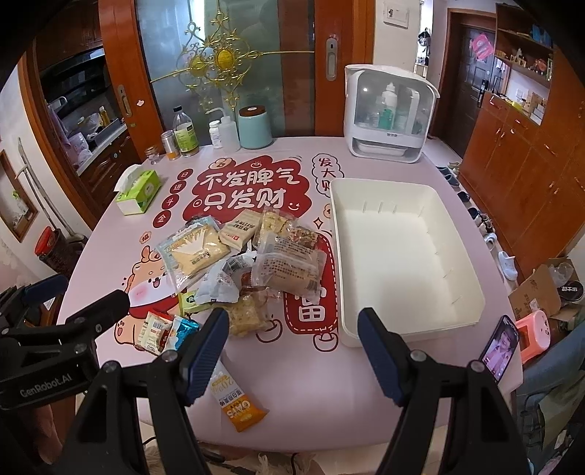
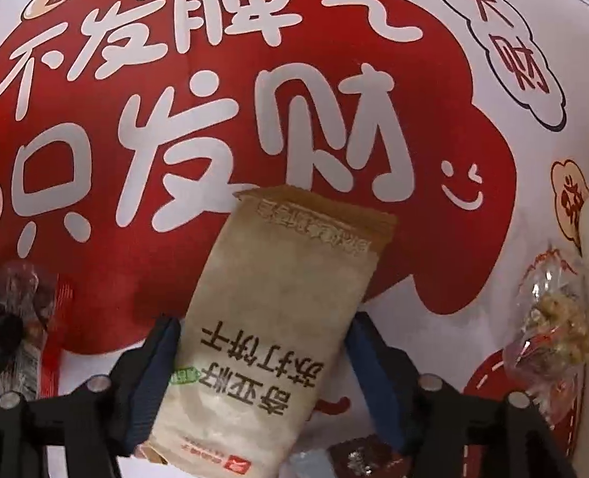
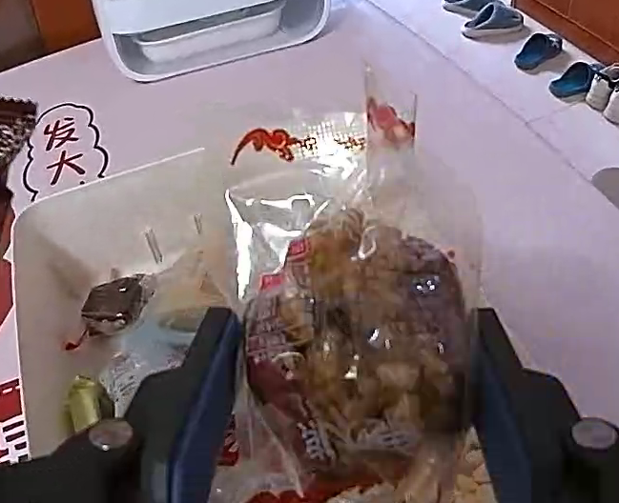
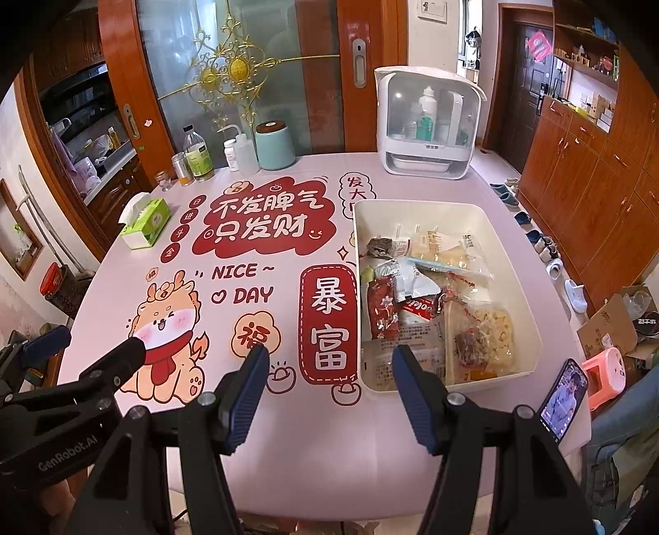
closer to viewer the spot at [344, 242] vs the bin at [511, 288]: the bin at [511, 288]
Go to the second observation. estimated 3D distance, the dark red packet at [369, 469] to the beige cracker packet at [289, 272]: 8.7 cm
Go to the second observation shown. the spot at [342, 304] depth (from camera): 11.5 cm
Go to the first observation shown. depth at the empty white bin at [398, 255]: 41.9 cm
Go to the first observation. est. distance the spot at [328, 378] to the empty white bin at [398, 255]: 27.3 cm
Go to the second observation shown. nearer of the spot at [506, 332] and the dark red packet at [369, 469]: the dark red packet at [369, 469]
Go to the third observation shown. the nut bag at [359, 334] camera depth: 10.3 cm
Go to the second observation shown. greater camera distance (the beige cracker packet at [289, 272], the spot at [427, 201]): the spot at [427, 201]
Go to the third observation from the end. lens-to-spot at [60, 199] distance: 12.9 cm
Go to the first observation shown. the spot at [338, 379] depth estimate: 29.5 cm
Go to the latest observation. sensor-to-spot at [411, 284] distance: 33.6 cm
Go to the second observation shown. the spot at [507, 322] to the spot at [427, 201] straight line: 7.3 cm
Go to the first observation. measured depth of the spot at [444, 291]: 36.3 cm
